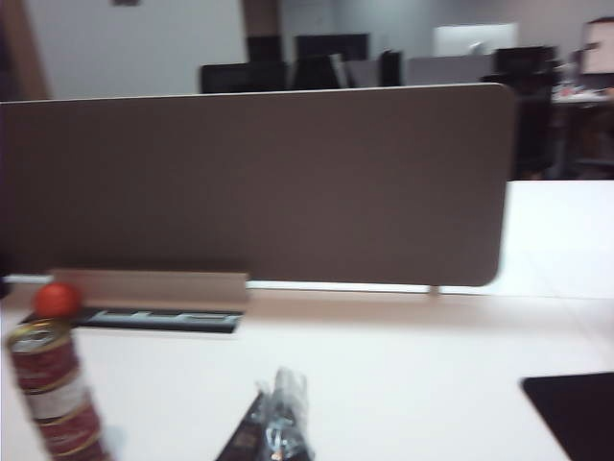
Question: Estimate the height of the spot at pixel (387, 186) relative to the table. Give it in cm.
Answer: 20.2 cm

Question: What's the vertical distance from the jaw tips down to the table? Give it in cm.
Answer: 32.3 cm

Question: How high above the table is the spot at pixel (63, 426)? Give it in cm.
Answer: 9.7 cm

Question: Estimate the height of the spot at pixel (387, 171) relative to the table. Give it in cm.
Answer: 22.5 cm

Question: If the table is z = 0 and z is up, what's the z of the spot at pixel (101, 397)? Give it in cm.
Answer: 0.0 cm

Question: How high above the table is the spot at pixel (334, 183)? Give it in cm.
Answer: 20.6 cm

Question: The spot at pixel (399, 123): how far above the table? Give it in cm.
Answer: 29.7 cm

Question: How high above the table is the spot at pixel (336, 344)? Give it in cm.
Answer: 0.0 cm

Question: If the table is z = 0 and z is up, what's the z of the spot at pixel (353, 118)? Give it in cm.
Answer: 30.6 cm

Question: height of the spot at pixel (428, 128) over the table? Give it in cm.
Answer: 28.9 cm

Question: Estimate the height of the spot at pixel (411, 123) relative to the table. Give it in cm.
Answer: 29.7 cm

